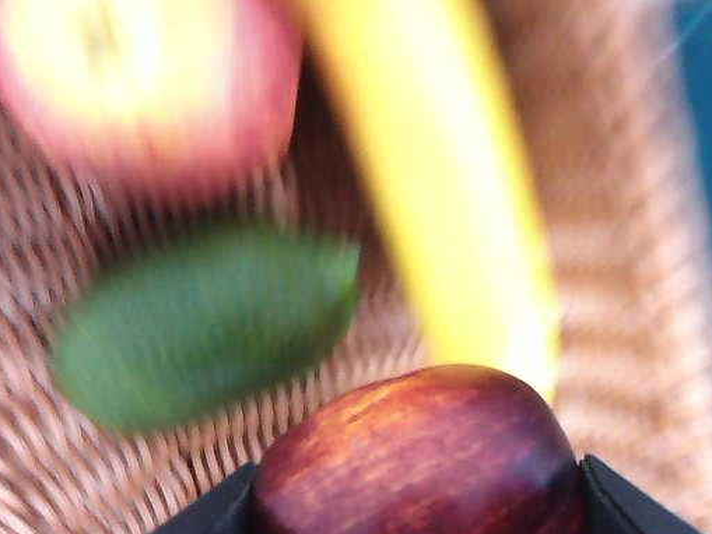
### Should I advise someone starting from the green fruit at (209, 320) to search to the right in the image for the banana at (407, 59)?
[A] no
[B] yes
B

### If the banana at (407, 59) and the green fruit at (209, 320) exchange spots in this image, where does the banana at (407, 59) sit relative to the green fruit at (209, 320), left or right?
[A] right
[B] left
B

### Where, right or left, would the brown wicker basket at (66, 492) be in a top-bottom flipped copy of the picture?
[A] right
[B] left
B

